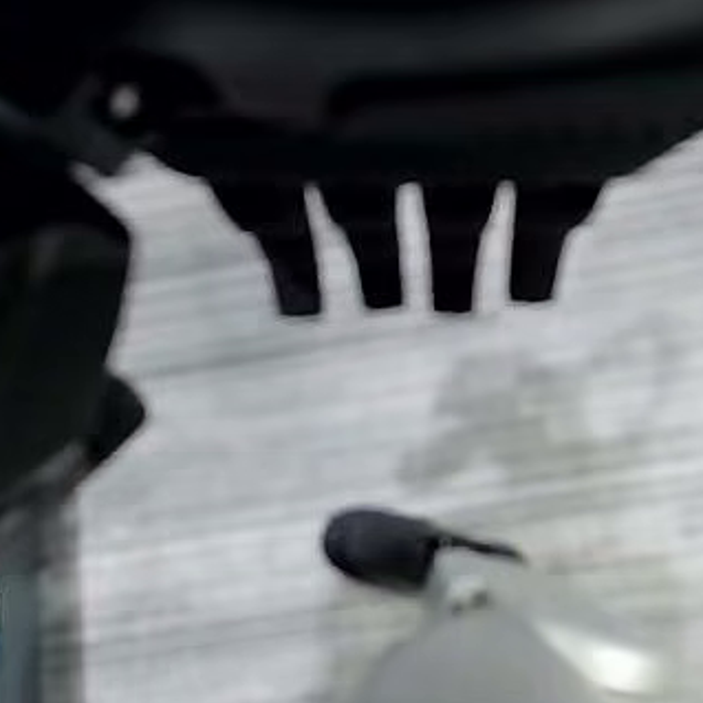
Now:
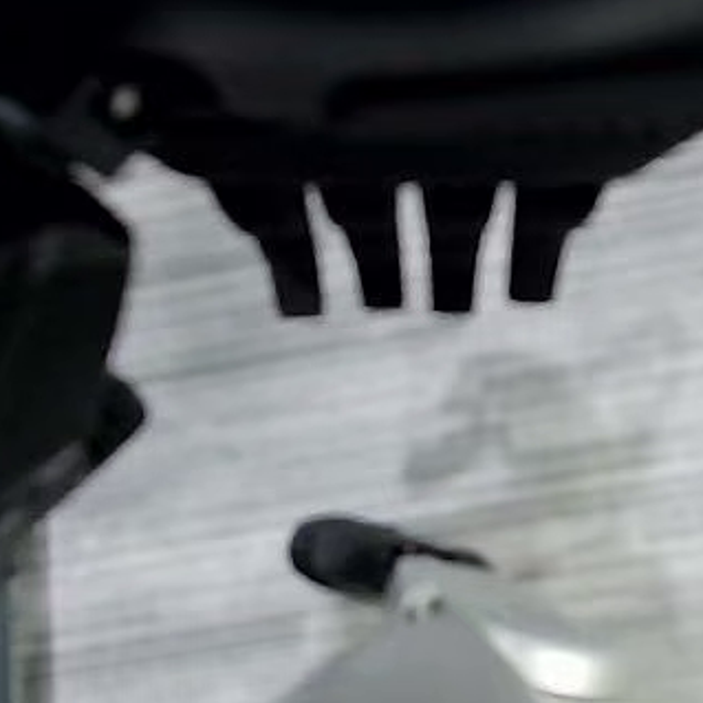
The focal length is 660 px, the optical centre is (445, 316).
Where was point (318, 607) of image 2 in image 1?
[350, 599]
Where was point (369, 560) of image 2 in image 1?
[405, 553]
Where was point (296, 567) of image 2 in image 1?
[329, 559]
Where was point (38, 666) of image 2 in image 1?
[67, 657]
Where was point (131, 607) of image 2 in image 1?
[161, 597]
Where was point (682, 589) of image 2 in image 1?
out of view
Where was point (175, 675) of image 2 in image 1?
[206, 666]
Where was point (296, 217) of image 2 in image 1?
on the gripper
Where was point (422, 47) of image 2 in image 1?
on the gripper
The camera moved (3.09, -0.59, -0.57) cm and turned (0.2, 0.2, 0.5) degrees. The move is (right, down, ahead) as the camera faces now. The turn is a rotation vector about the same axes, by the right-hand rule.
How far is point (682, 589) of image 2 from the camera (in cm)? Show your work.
Match in image 1: out of view, so can't triangulate
Estimated depth ~ 57.3 cm
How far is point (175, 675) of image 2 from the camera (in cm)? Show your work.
Match in image 1: (206, 666)
Lens distortion: small
With the camera's turn undone = (206, 666) rotated by (-0.2, -0.2, -0.5) degrees = (206, 671)
Shift in x = 206 - 175 = 31 px
Pixels from centre = 206 - 445 = -239 px
Depth = (focal length * move right - pixels from centre * move ahead) / shift = (660 * 3.09 - (-239) * (-0.57)) / 31 = (2039.4 - 136.23) / 31 = 1903.17 / 31 = 61.4 cm
